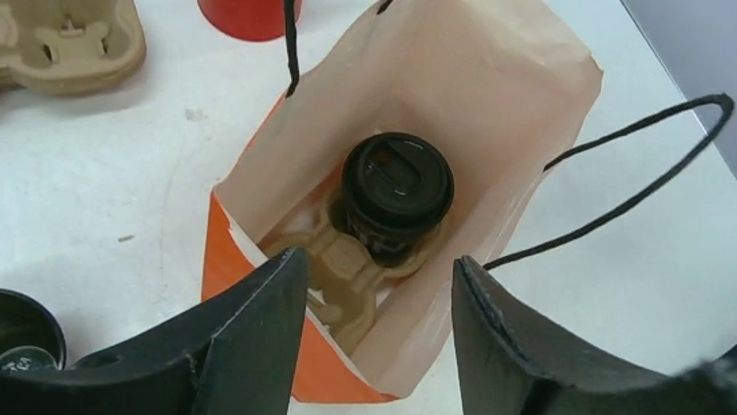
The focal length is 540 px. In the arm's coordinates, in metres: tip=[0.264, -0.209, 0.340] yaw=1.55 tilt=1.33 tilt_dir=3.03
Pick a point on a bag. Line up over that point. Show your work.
Bag: pixel (463, 63)
Going straight down, the gripper lands at: (257, 381)
Error right in the picture ≈ 0.092 m
Error up in the picture ≈ 0.188 m
Picture right, in the arm's axes = (cos(yaw), sin(yaw)) = (cos(1.55), sin(1.55)) = (0.021, 1.000)
Picture up, in the arm's axes = (-sin(yaw), cos(yaw)) = (-1.000, 0.021)
Move = error right × picture right + error up × picture up = 0.092 × (0.021, 1.000) + 0.188 × (-1.000, 0.021) = (-0.186, 0.096) m
Target = tip + move = (0.264, -0.209) + (-0.186, 0.096) = (0.078, -0.113) m
Length of the move = √((-0.186)² + 0.096²) = 0.209 m
Lined up to begin with (within 0.02 m)? 0.209 ≥ 0.02, so no
